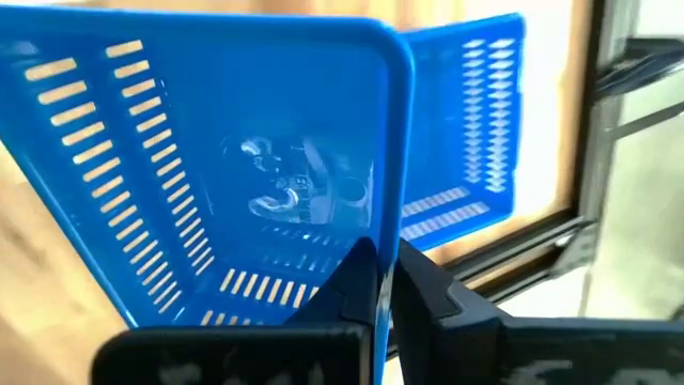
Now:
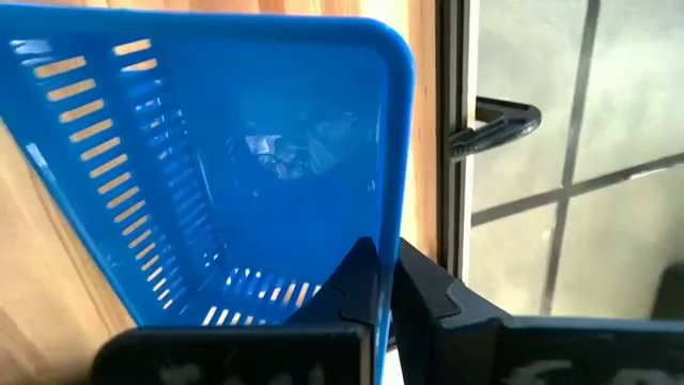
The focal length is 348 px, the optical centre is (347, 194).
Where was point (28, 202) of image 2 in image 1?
hidden
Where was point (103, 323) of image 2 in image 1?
hidden
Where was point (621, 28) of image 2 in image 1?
out of view
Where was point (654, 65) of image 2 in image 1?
out of view
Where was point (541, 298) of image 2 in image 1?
hidden
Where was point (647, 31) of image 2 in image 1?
out of view
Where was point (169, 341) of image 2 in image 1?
on the gripper
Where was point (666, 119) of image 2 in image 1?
out of view
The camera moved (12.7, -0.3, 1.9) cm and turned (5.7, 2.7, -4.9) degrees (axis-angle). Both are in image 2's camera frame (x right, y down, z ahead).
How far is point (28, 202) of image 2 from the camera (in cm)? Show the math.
Same point in image 1: hidden, so can't triangulate
Depth by eye: about 22.6 cm
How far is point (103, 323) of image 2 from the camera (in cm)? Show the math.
Same point in image 1: hidden, so can't triangulate
Depth by eye: about 27.0 cm
